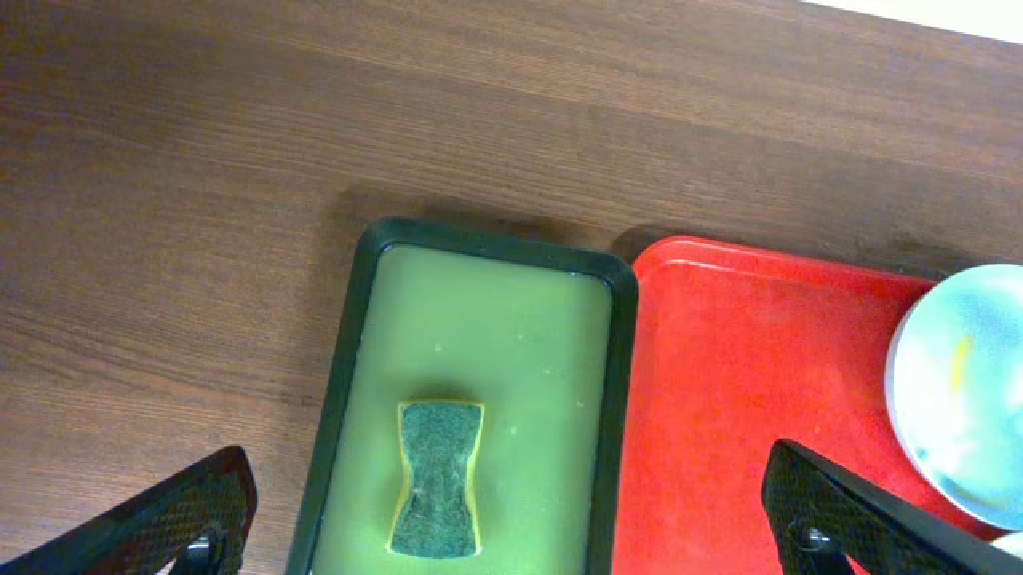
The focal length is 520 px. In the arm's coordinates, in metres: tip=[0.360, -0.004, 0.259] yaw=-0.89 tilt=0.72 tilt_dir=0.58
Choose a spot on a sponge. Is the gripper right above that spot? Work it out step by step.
Sponge: at (435, 532)
Where the gripper would land: (475, 437)
Gap right in the picture ≈ -0.023 m
Gap up in the picture ≈ -0.056 m
Picture right, in the arm's axes = (cos(yaw), sin(yaw)) = (cos(-0.89), sin(-0.89)) = (0.629, -0.777)
Picture up, in the arm's axes = (-sin(yaw), cos(yaw)) = (0.777, 0.629)
Move = gap right × picture right + gap up × picture up = -0.023 × (0.629, -0.777) + (-0.056) × (0.777, 0.629) = (-0.058, -0.017) m
Goal = tip + move = (0.360, -0.004) + (-0.058, -0.017) = (0.302, -0.021) m
Distance to move = √((-0.058)² + (-0.017)²) = 0.060 m
Lined up (within 0.02 m)? 0.060 ≥ 0.02, so no
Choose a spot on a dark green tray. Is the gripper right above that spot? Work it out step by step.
Dark green tray: at (395, 230)
Where the gripper would land: (475, 437)
Gap right in the picture ≈ -0.059 m
Gap up in the picture ≈ 0.137 m
Picture right, in the arm's axes = (cos(yaw), sin(yaw)) = (cos(-0.89), sin(-0.89)) = (0.629, -0.777)
Picture up, in the arm's axes = (-sin(yaw), cos(yaw)) = (0.777, 0.629)
Move = gap right × picture right + gap up × picture up = -0.059 × (0.629, -0.777) + 0.137 × (0.777, 0.629) = (0.069, 0.132) m
Goal = tip + move = (0.360, -0.004) + (0.069, 0.132) = (0.429, 0.128) m
Distance to move = √(0.069² + 0.132²) = 0.149 m
Lined up (within 0.02 m)? 0.149 ≥ 0.02, so no
